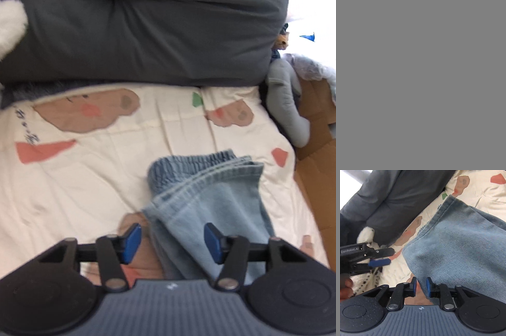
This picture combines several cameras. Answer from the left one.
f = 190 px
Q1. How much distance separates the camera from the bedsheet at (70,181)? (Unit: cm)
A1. Measured from the camera, the bedsheet at (70,181) is 24.7 centimeters away.

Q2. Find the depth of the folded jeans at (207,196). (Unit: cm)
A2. Seen from the camera, the folded jeans at (207,196) lies at a depth of 26.8 centimeters.

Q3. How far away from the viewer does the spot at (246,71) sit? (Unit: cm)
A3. Looking through the camera, the spot at (246,71) is about 44.0 centimeters away.

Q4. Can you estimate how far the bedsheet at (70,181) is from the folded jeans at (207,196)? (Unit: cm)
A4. Between the folded jeans at (207,196) and the bedsheet at (70,181), the distance is 19.9 centimeters.

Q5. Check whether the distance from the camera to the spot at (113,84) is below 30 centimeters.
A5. nope

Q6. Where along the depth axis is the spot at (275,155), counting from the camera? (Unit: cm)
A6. Relative to the camera, the spot at (275,155) sits at a depth of 47.2 centimeters.

